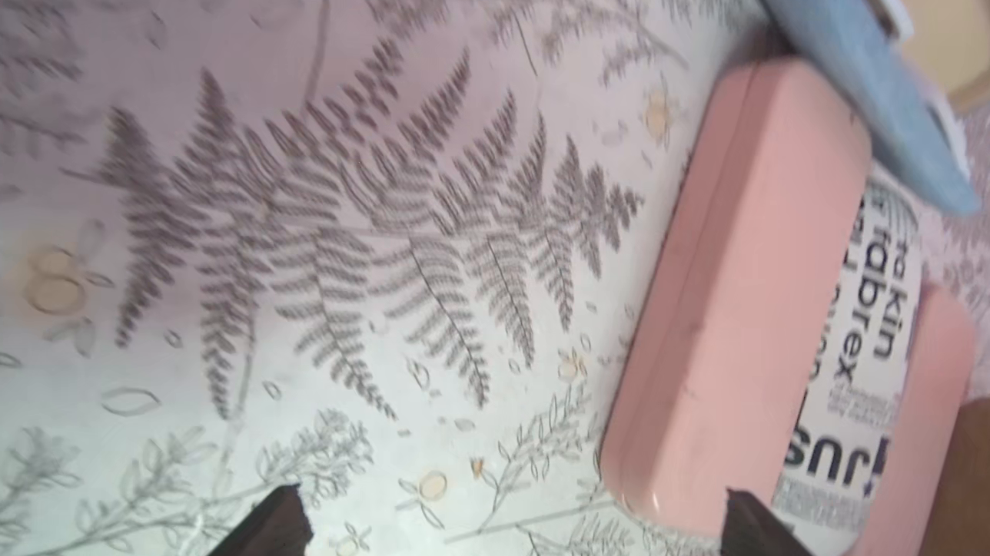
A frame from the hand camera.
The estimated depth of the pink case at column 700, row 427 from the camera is 7 in.
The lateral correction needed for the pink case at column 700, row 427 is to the right.
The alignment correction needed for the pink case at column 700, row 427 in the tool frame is 2 in to the right and 2 in down.
